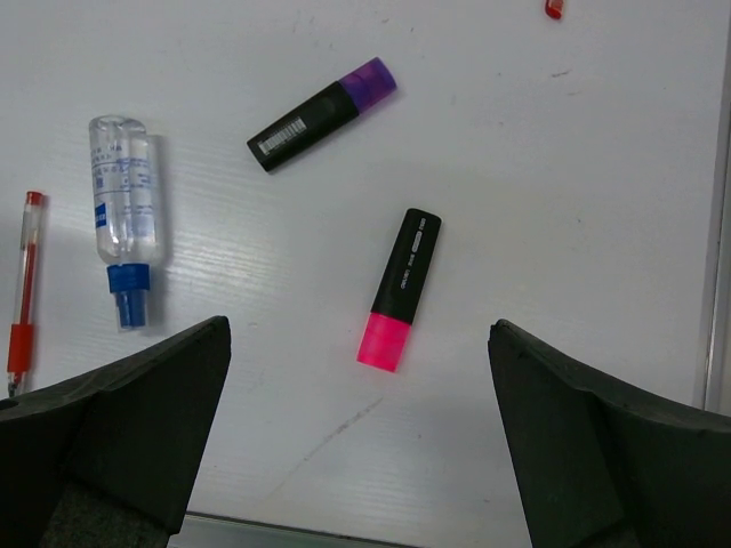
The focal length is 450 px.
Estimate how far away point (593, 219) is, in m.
0.308
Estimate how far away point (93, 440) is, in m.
0.079
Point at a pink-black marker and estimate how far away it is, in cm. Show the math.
Position in the image: (404, 276)
Opposite edges: (375, 365), (426, 213)
Apparent size = √((426 - 375)² + (365 - 213)²) = 160 px
Actual size ≈ 10.2 cm
Distance from the camera = focal length × actual size / apparent size = 450 × 10.2 / 160 = 28.7 cm
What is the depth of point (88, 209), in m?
0.288
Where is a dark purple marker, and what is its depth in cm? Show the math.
Position in the image: (359, 90)
Opposite edges: (255, 157), (389, 71)
Apparent size = √((389 - 255)² + (157 - 71)²) = 159 px
Actual size ≈ 10.4 cm
Distance from the camera = focal length × actual size / apparent size = 450 × 10.4 / 159 = 29.4 cm
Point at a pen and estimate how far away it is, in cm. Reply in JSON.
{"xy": [21, 330], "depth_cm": 27.3}
